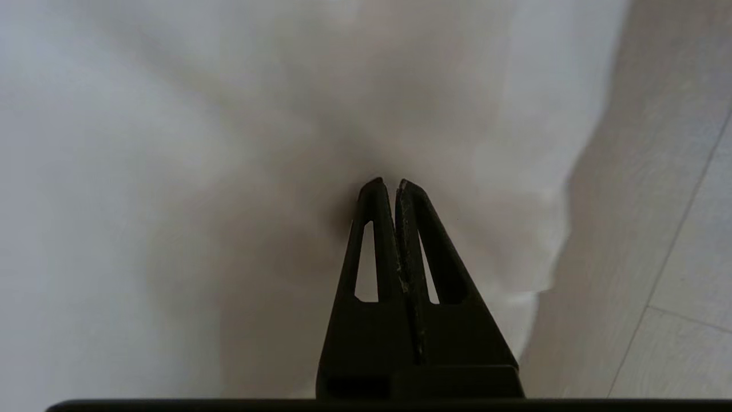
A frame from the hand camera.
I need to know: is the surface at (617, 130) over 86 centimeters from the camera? No.
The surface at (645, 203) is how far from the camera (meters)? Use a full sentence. The surface at (645, 203) is at a depth of 0.517 meters.
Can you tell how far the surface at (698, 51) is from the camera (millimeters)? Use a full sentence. The surface at (698, 51) lies at roughly 458 millimeters from the camera.
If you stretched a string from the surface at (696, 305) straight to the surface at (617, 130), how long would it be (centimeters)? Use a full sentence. Taking depth into account, the surface at (696, 305) and the surface at (617, 130) are 27.4 centimeters apart.
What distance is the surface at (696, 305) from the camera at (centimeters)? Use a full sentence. The estimated depth of the surface at (696, 305) from the camera is 52.0 centimeters.
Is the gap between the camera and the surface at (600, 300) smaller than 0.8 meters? Yes.
